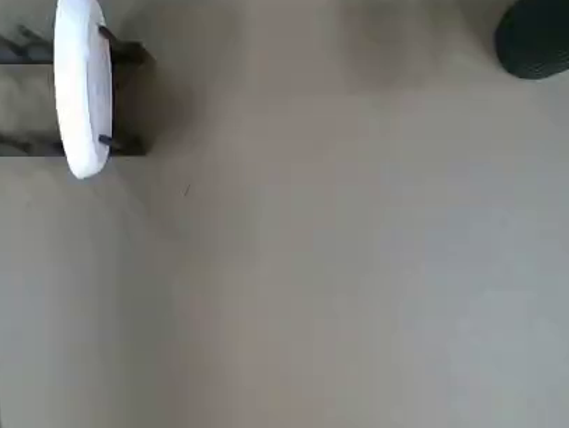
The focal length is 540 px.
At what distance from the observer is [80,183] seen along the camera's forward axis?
0.64 metres

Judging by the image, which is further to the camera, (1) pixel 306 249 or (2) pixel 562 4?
(1) pixel 306 249

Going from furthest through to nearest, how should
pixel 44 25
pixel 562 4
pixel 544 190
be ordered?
pixel 544 190 → pixel 44 25 → pixel 562 4

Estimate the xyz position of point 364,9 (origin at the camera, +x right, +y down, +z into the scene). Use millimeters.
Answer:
(91, -235, 649)

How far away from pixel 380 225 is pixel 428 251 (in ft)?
0.22

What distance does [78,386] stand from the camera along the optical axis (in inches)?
25.42

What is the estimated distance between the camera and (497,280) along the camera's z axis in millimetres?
674

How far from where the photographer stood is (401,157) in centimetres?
66.0

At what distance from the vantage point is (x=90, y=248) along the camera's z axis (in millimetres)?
639

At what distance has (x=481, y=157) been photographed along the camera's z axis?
0.67 m

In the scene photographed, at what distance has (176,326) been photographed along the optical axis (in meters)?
0.65

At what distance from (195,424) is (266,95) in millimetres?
412

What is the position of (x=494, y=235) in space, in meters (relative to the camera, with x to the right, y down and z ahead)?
(0.253, 0.027, 0.671)

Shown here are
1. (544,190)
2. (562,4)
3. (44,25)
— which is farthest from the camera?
(544,190)

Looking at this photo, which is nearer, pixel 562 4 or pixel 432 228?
pixel 562 4

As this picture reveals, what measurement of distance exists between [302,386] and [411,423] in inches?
5.77

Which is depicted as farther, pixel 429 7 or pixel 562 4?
pixel 429 7

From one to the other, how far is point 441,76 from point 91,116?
0.40m

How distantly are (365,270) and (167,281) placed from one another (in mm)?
242

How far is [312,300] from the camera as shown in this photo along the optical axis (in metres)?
0.66

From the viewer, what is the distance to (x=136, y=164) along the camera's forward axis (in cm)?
63.9

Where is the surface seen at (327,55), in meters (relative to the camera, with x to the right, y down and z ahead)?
(0.049, -0.183, 0.648)

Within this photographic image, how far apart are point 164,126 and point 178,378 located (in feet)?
1.01
